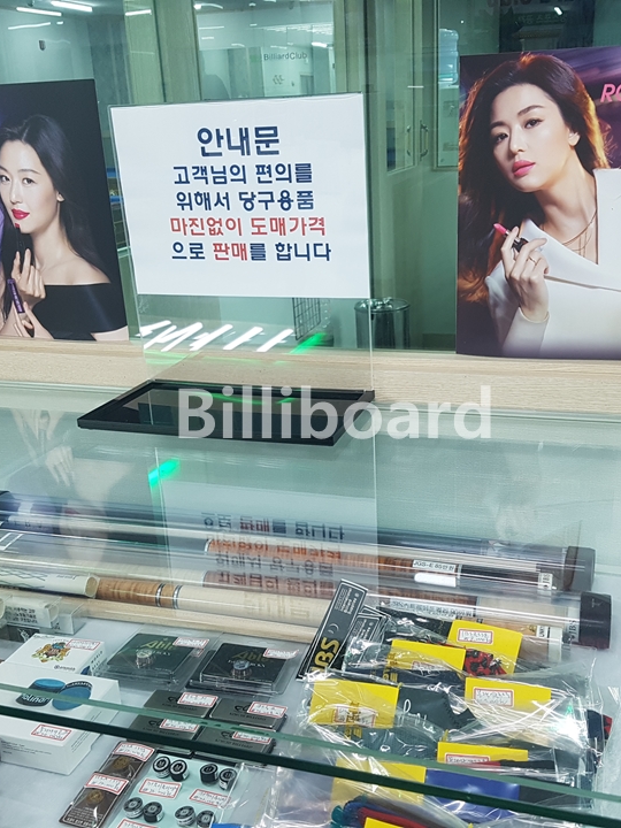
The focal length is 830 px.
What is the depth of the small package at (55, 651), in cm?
79.1
